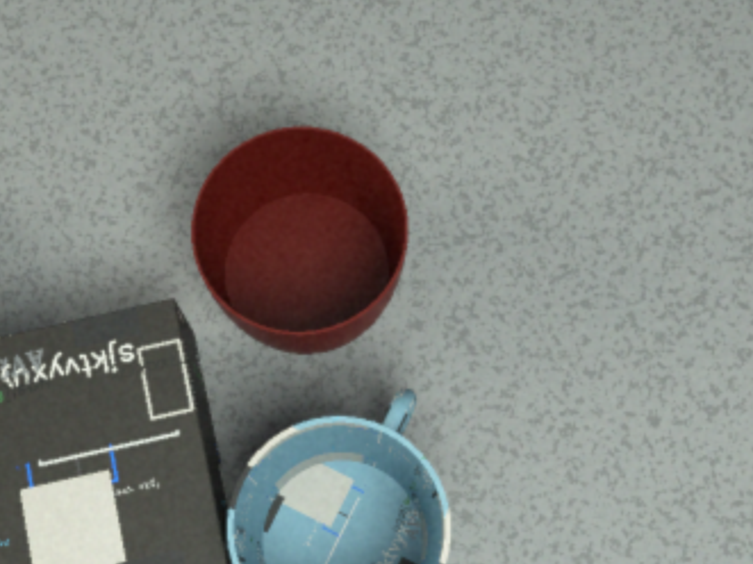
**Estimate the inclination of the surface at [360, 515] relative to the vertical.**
90 degrees

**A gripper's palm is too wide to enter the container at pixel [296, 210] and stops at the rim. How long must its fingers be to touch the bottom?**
7.9 cm

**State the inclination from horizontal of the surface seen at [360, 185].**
84 degrees

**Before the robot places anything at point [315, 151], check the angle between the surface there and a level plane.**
87 degrees

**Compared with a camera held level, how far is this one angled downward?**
75 degrees

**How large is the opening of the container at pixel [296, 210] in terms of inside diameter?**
10.3 cm

